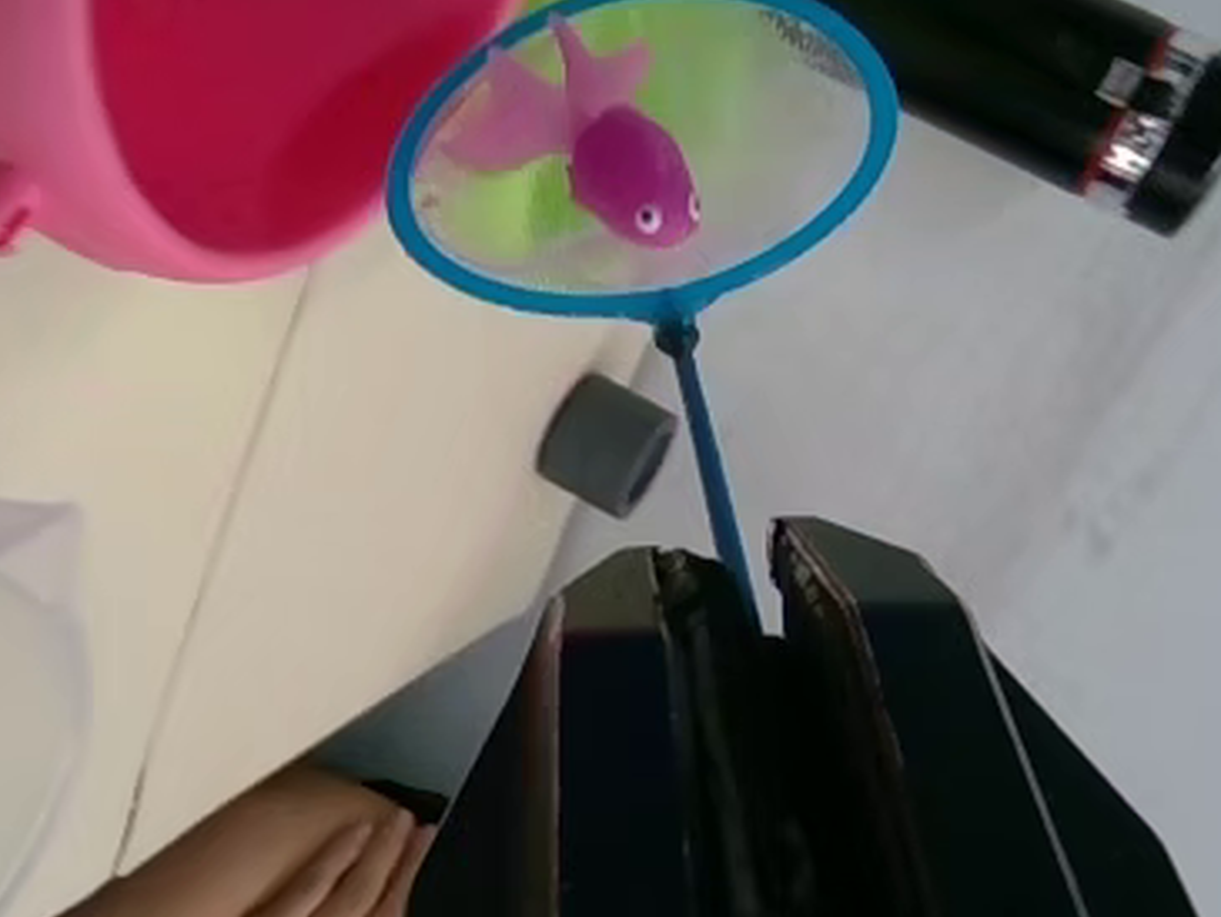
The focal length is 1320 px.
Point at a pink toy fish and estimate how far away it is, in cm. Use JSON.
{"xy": [633, 179], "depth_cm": 20.0}
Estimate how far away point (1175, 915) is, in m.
0.06
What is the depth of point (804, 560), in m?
0.08
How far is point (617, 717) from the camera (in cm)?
6.9
